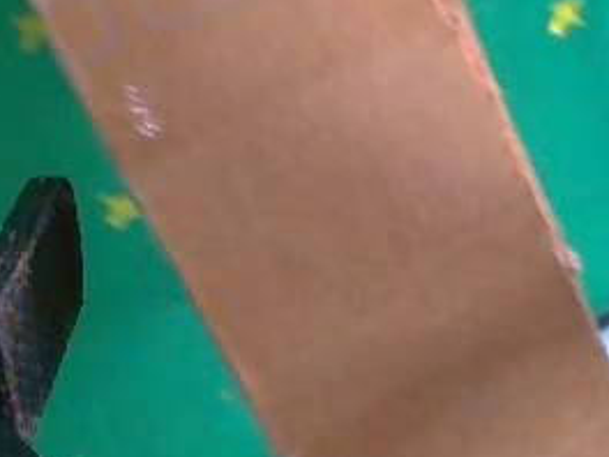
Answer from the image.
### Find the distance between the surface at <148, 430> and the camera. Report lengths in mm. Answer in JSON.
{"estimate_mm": 417}

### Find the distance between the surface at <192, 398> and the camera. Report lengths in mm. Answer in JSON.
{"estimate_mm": 416}

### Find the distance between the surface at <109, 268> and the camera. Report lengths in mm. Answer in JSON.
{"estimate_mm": 388}

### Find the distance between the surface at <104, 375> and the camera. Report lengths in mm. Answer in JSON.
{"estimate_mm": 403}

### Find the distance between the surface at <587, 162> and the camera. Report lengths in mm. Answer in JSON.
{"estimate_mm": 422}

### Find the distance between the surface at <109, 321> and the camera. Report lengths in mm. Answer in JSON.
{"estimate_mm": 396}

